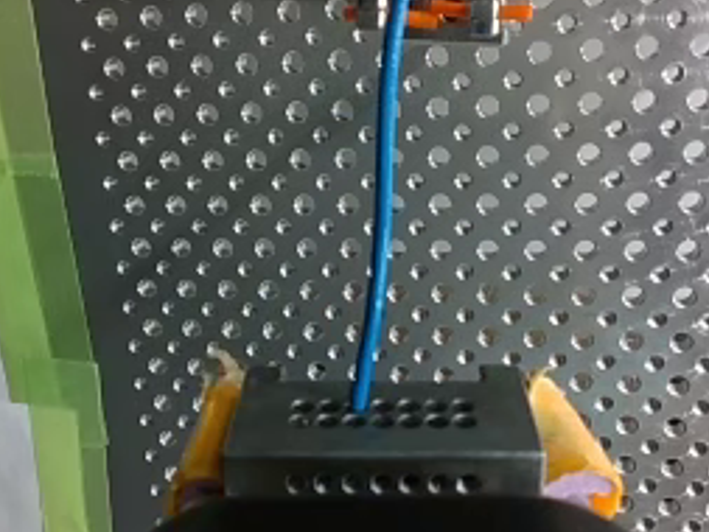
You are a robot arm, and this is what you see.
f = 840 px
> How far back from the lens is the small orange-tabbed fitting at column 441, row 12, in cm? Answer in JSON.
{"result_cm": 18.2}
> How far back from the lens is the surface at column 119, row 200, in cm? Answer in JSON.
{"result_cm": 38.7}
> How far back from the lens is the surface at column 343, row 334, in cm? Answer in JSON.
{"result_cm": 38.5}
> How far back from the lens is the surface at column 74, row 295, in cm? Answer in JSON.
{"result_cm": 40.8}
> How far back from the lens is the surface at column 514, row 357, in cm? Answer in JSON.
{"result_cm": 37.1}
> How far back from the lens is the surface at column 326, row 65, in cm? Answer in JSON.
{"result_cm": 34.9}
